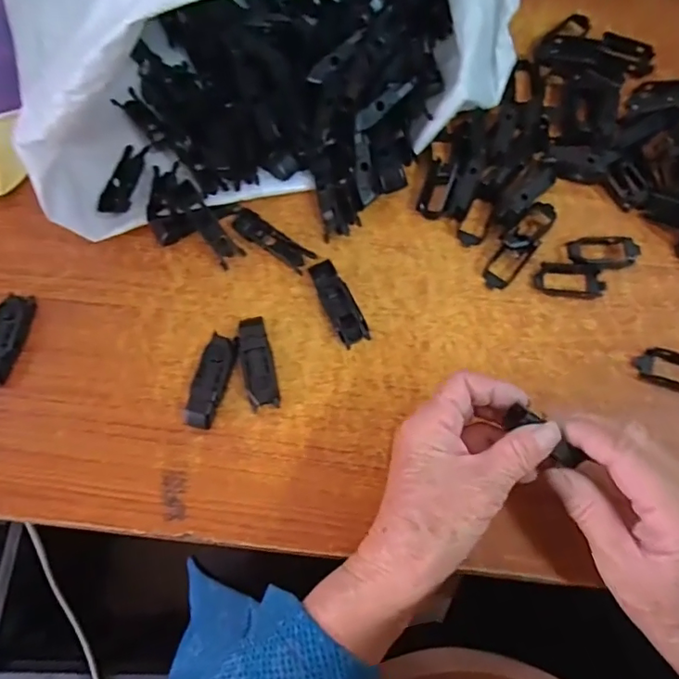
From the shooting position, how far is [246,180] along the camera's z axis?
39.3 centimetres

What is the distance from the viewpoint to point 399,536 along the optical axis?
10.20 inches

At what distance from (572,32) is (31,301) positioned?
488mm

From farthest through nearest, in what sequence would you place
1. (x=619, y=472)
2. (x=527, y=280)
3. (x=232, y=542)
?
(x=527, y=280) > (x=232, y=542) > (x=619, y=472)

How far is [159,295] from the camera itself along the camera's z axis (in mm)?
391

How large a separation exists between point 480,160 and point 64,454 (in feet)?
1.206

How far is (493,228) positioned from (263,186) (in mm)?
178

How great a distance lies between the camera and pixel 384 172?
37.8 centimetres

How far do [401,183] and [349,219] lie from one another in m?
0.046

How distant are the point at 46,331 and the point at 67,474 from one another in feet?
0.349

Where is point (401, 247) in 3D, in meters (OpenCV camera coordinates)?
(0.048, -0.071, 0.398)

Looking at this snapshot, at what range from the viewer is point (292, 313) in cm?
38.4

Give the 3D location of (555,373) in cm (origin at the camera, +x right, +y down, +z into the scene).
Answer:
(15.5, 2.4, 37.1)

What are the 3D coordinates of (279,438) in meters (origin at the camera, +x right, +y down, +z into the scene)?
(-0.042, 0.069, 0.362)

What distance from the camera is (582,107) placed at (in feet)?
1.393

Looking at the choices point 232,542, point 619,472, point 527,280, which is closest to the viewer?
point 619,472

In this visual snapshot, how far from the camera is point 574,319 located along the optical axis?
378 millimetres

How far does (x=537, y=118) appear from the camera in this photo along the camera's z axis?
16.03 inches

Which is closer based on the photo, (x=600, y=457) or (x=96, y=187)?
(x=600, y=457)

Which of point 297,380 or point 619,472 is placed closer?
point 619,472

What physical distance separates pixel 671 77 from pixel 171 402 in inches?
19.20

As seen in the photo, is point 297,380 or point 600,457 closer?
point 600,457

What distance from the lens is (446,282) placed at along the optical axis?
389 millimetres
